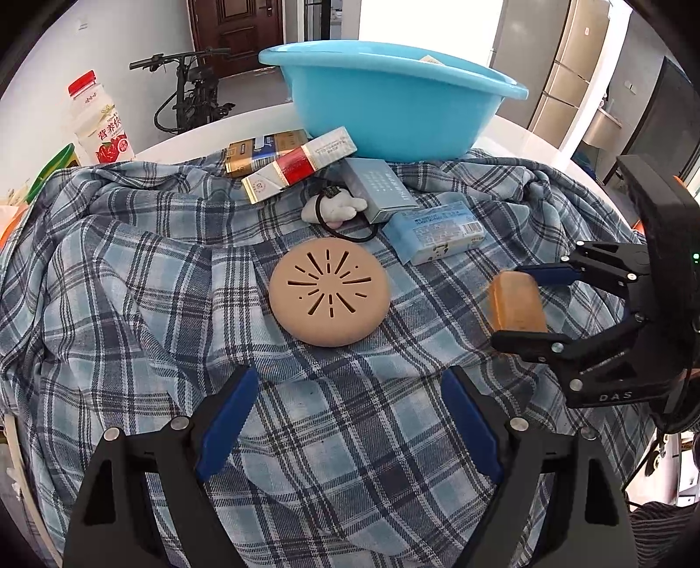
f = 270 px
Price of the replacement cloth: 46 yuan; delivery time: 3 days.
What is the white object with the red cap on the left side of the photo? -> It is a bottle.
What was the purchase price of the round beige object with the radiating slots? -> The purchase price cannot be determined from the photo.
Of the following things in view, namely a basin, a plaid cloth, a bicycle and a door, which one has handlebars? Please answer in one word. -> Bicycle
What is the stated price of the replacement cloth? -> 46 yuan
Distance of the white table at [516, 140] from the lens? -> 365 mm.
